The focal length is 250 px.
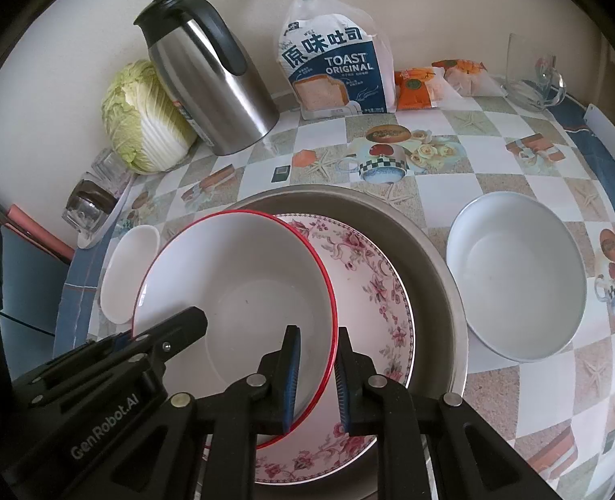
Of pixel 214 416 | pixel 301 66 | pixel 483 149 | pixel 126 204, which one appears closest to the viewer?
pixel 214 416

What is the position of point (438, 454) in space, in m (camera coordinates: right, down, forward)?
(0.040, 0.061, 0.048)

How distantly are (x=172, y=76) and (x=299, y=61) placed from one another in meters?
0.164

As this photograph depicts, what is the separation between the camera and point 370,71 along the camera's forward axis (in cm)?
22.5

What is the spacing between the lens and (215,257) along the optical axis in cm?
14.8

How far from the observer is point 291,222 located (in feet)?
0.608

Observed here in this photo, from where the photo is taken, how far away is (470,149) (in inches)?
8.52

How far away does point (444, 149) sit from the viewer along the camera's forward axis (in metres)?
0.227

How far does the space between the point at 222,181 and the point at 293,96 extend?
208mm

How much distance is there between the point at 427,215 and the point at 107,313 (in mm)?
336

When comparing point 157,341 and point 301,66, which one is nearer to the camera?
point 157,341

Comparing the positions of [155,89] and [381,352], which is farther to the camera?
[155,89]

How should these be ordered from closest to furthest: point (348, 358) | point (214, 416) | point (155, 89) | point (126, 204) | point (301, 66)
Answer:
point (214, 416), point (348, 358), point (301, 66), point (155, 89), point (126, 204)

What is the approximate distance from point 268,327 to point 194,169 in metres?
0.323

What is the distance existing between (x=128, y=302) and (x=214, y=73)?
0.306 meters

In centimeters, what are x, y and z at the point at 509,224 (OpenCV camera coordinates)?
(14.8, -2.2, 13.7)

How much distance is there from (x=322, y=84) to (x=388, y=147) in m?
0.114

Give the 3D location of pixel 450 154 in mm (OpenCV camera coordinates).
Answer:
(154, -106, 222)

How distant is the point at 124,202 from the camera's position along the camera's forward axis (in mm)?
419

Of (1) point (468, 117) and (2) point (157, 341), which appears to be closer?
(2) point (157, 341)

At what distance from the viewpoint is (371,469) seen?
0.083m

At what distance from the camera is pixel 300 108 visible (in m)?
0.349

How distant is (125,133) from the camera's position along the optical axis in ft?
0.908
